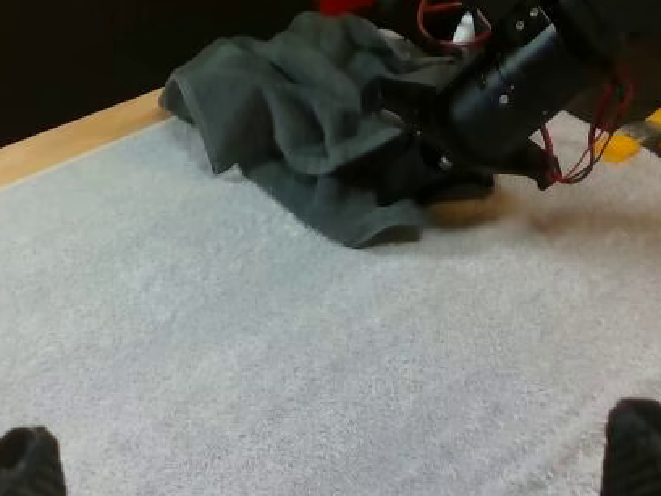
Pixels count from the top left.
distance camera to the towel at column 301, row 118: 69.2 centimetres
point column 471, row 396 depth: 52.3 centimetres
depth at point column 204, row 207: 66.7 centimetres
point column 561, row 375 camera depth: 53.7 centimetres
distance from camera to point column 480, row 375: 53.6 centimetres
camera depth of point column 167, row 432: 50.4 centimetres
Euclidean point column 569, row 361–the towel at column 301, row 118: 26.0 centimetres
real distance point column 167, row 432 to point column 597, row 37: 30.2 centimetres
